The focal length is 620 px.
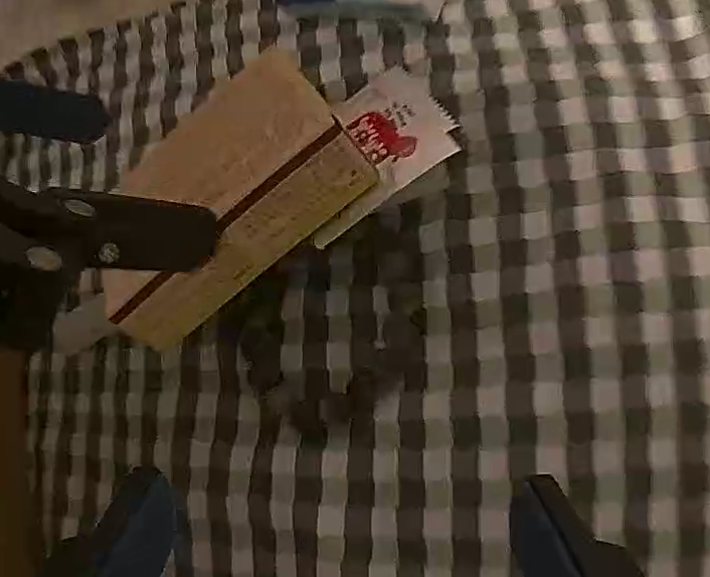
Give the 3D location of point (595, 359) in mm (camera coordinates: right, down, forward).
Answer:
(75, 22, 182)

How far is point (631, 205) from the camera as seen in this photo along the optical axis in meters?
0.19

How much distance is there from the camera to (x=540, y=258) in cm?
19.8

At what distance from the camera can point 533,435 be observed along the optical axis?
7.32 inches

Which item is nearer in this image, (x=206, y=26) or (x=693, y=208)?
(x=693, y=208)

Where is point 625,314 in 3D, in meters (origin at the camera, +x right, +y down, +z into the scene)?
(0.085, 0.007, 0.181)

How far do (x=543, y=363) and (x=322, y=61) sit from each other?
0.459ft

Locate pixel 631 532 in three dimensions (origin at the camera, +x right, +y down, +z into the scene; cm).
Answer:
(8.3, 7.2, 16.2)

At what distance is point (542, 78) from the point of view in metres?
0.20

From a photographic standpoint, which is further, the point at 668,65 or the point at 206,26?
the point at 206,26

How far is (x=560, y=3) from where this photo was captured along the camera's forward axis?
0.21 m

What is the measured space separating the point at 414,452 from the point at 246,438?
68mm

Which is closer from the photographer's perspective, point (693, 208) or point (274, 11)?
point (693, 208)

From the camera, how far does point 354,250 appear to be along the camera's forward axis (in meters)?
0.22

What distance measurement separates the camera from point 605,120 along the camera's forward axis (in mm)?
195

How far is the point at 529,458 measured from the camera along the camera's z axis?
184 mm

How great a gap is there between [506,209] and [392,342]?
6.0 cm

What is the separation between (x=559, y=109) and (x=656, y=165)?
0.129 ft

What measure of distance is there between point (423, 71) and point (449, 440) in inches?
5.20

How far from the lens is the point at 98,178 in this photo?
26.6 centimetres

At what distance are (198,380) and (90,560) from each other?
0.17m
